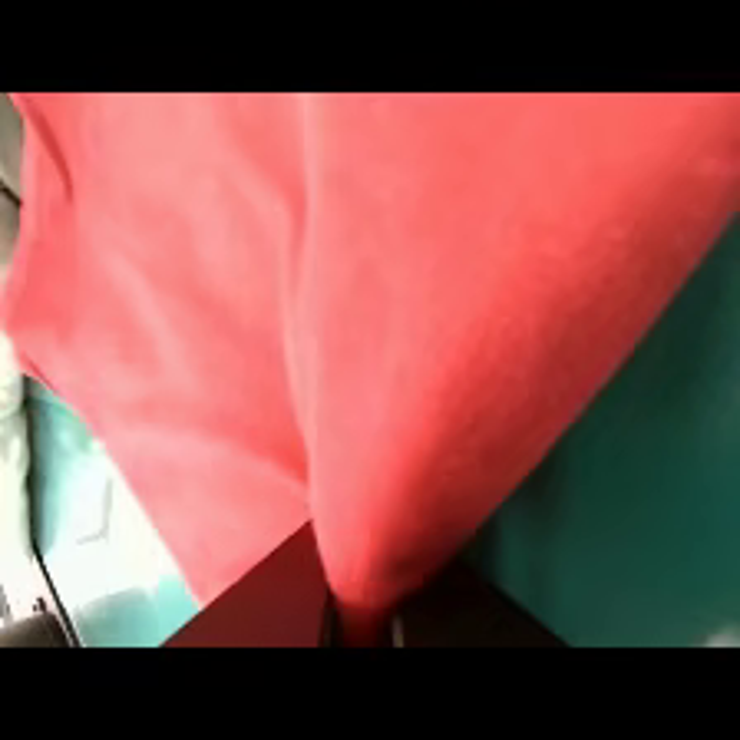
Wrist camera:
What's the depth to the spot at (74, 490), in cm? Round it.
=> Around 49 cm.
What's farther from the viewpoint: the spot at (61, 507) or the spot at (232, 619)?
=> The spot at (61, 507), by depth.
Can you measure the spot at (74, 490) to the spot at (672, 407), in cm? Round it.
=> Approximately 42 cm.
If I'm looking through this camera, how far away is the spot at (662, 437), in cm? Round it.
=> It's about 14 cm away.
